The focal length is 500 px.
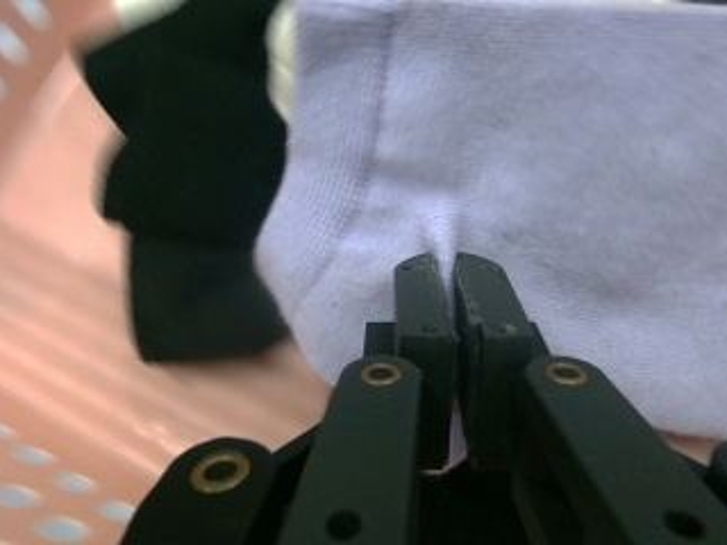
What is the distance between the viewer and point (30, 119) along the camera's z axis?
0.608ft

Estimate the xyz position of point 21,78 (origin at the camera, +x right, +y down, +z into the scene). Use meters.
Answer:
(-0.117, -0.067, 0.179)

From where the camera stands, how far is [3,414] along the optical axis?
0.167 m

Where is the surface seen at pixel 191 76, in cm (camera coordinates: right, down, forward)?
(-5.0, -5.8, 15.1)

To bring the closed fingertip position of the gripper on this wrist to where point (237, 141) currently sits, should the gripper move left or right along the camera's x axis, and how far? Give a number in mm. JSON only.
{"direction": "left", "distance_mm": 55}

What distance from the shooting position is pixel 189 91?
0.494 ft

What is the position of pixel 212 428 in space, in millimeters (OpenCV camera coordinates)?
(-45, 47, 153)

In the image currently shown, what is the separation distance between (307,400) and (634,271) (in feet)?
0.313

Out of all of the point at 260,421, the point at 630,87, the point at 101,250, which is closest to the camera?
the point at 630,87

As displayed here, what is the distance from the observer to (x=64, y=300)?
17.8cm

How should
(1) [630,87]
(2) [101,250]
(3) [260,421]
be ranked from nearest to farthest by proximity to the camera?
1. (1) [630,87]
2. (3) [260,421]
3. (2) [101,250]

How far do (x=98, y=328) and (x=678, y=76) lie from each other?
0.608ft

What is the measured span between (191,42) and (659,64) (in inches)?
5.08

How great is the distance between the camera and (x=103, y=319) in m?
0.174

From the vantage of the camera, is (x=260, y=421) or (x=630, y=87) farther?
(x=260, y=421)

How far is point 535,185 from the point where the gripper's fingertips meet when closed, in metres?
0.038

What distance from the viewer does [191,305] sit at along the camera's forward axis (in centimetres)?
15.3

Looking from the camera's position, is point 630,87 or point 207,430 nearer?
point 630,87

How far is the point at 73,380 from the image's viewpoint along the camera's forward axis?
0.171m

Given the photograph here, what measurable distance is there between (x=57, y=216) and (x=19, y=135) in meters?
0.032

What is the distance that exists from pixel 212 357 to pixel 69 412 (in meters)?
0.056

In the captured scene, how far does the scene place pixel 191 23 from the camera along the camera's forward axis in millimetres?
151

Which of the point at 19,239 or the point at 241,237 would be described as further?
the point at 19,239

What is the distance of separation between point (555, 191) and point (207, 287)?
4.06 inches

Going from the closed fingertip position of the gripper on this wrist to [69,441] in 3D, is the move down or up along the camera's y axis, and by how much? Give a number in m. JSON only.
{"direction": "down", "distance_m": 0.047}

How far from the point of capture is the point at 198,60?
151 mm

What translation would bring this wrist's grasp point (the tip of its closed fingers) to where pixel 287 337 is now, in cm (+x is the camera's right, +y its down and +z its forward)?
(-4.1, 1.3, 4.1)
